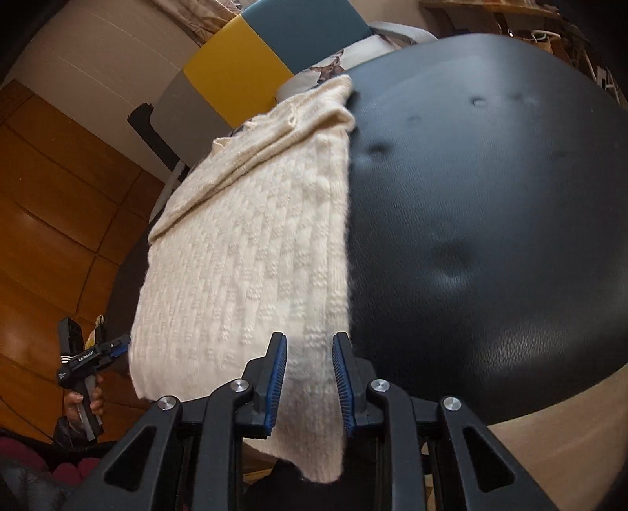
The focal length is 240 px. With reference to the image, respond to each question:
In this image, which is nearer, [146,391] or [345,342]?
[345,342]

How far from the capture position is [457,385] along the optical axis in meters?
0.098

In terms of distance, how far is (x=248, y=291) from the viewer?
205mm

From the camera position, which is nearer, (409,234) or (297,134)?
(409,234)

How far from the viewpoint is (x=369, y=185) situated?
19.2 cm

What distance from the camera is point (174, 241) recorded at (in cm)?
38.6

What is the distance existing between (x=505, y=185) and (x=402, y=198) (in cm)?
8.2

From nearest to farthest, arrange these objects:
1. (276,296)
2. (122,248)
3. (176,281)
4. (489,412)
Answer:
(489,412)
(276,296)
(176,281)
(122,248)

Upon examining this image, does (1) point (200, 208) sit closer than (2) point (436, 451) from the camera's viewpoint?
No

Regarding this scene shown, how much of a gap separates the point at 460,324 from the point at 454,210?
0.078 m

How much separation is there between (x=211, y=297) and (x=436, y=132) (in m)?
0.276

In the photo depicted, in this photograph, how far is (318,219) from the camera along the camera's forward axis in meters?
0.195

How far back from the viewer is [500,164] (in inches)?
4.88

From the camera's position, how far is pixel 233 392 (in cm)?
7.4

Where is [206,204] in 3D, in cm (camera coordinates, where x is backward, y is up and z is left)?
(-36.5, 11.6, 17.2)

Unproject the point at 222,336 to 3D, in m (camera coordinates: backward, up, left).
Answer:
(-0.198, -0.055, 0.076)

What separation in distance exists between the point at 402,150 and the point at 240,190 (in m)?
0.214

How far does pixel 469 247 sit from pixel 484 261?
0.014m

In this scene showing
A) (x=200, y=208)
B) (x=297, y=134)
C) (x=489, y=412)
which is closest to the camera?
(x=489, y=412)

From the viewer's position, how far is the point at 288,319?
16.7 cm

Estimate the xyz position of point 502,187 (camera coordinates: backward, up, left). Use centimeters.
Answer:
(-11.9, 6.0, -13.4)

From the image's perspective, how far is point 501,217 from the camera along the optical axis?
0.115m

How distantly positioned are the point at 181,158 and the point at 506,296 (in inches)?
54.91
